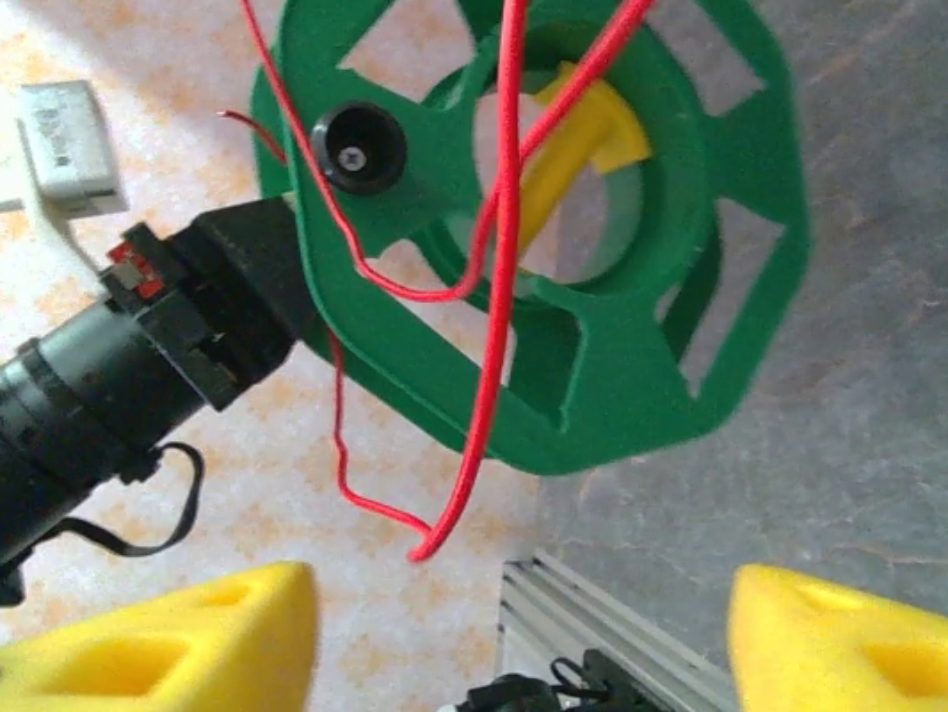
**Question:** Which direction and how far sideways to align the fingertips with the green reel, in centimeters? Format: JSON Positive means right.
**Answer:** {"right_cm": 3.0}

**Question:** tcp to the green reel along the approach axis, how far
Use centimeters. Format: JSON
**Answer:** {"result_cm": 18.2}

